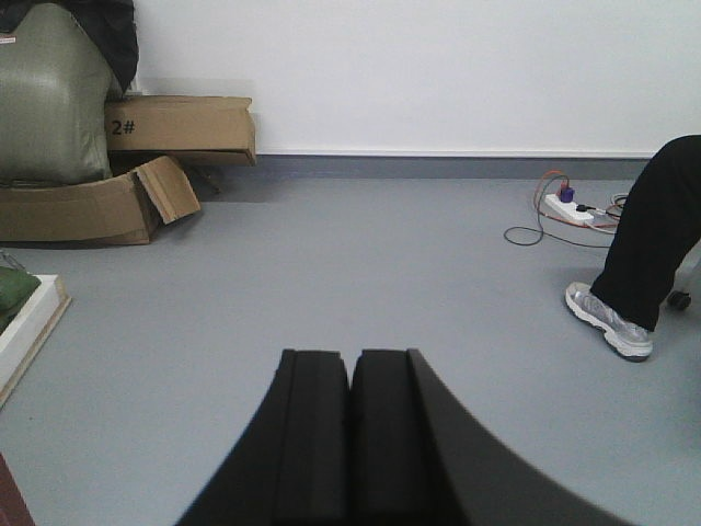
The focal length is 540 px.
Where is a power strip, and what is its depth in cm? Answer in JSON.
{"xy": [565, 210], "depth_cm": 212.2}
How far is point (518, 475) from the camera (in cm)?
8.1
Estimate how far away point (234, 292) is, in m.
1.674
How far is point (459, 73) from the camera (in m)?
2.156
